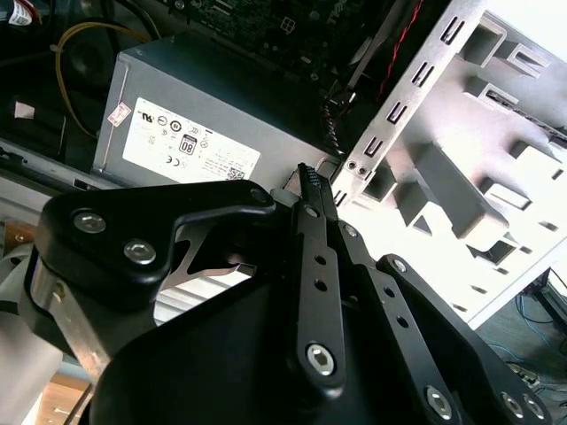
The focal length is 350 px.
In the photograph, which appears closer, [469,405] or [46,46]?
[469,405]

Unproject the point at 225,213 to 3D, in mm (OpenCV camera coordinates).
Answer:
(-17, 1, 103)

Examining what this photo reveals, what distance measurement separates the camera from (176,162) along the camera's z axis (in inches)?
8.65

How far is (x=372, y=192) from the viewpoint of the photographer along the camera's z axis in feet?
1.18

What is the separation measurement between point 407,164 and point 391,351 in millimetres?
330

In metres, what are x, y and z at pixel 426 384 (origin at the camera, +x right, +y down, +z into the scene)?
(0.028, 0.035, 0.069)

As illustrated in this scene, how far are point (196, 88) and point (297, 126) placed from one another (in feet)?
0.22

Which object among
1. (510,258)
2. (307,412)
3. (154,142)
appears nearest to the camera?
(307,412)

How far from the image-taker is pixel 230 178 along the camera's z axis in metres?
0.22

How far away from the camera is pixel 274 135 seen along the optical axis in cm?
20.8

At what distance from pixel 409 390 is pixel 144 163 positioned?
0.20 m

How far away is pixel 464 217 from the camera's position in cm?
26.1

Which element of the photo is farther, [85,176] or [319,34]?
[319,34]

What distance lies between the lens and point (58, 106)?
0.957 ft

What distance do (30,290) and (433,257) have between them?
446 mm

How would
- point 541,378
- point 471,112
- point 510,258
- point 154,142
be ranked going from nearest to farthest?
point 154,142
point 471,112
point 510,258
point 541,378

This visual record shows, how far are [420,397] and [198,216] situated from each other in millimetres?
66

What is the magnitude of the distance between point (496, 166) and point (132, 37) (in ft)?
1.27

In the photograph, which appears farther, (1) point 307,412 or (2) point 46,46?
(2) point 46,46

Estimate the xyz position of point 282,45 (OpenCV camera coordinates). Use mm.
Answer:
(0, -146, 310)

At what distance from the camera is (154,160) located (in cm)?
22.0

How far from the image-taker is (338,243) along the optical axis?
120 millimetres

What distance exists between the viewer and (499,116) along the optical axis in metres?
0.34
